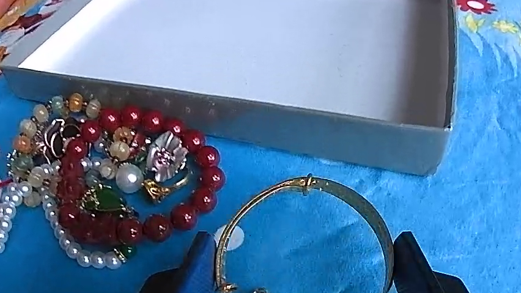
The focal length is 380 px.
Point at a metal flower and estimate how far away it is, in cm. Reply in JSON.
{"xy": [165, 156], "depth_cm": 16.1}
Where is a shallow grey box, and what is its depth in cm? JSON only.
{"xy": [328, 54], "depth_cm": 21.8}
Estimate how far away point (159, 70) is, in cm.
22.2
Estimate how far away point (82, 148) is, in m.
0.16
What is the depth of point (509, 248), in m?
0.14
